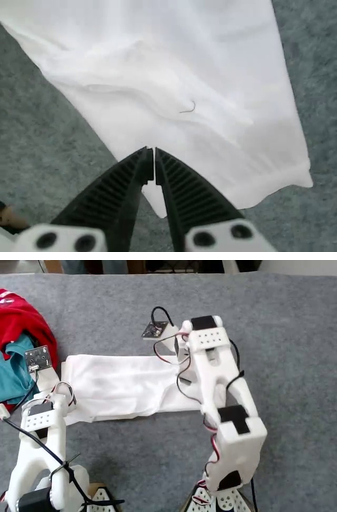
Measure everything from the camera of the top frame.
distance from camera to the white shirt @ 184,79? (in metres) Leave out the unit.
0.157

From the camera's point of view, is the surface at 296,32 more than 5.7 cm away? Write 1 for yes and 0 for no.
1

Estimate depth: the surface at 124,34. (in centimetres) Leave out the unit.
14.7

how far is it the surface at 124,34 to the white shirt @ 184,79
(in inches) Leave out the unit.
1.9

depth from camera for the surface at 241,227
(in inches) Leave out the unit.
3.1

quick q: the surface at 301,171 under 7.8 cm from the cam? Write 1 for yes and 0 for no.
0

